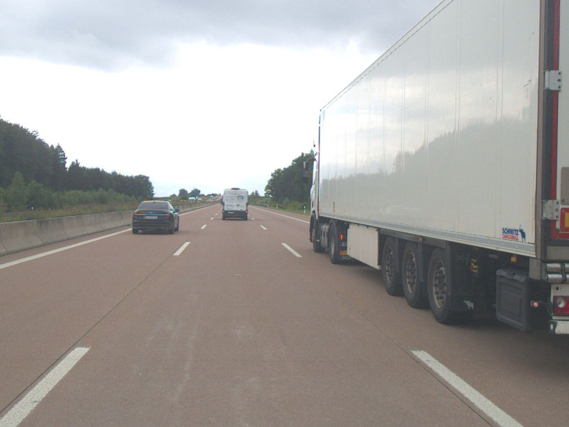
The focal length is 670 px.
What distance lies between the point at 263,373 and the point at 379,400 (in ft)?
3.91

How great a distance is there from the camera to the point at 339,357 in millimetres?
6832

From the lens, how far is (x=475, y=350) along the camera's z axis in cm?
721

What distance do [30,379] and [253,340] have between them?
2.61 metres

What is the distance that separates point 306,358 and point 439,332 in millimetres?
2236

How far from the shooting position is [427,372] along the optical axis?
6.31 m

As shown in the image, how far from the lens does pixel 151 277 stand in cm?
1337

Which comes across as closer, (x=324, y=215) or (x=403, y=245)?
(x=403, y=245)

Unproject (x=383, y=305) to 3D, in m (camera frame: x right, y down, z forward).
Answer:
(1.48, 1.32, 10.25)

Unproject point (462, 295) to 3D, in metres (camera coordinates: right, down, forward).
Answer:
(2.11, 0.92, 8.18)

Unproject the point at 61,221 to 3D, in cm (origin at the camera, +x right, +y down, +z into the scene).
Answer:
(-831, 30, 2472)

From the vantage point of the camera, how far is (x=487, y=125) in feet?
23.5

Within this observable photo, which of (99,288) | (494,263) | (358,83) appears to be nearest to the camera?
(494,263)

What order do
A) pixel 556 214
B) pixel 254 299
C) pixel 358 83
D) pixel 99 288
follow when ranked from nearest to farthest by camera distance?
pixel 556 214, pixel 254 299, pixel 99 288, pixel 358 83

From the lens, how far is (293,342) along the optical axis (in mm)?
7452

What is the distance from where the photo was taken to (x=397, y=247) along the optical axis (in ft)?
35.8

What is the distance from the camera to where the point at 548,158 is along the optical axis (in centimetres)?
577

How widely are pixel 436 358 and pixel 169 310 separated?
409 cm

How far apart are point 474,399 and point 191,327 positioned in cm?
381

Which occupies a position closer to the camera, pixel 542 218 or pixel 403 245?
pixel 542 218

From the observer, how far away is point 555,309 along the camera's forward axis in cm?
505

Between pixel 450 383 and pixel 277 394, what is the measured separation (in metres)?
1.54
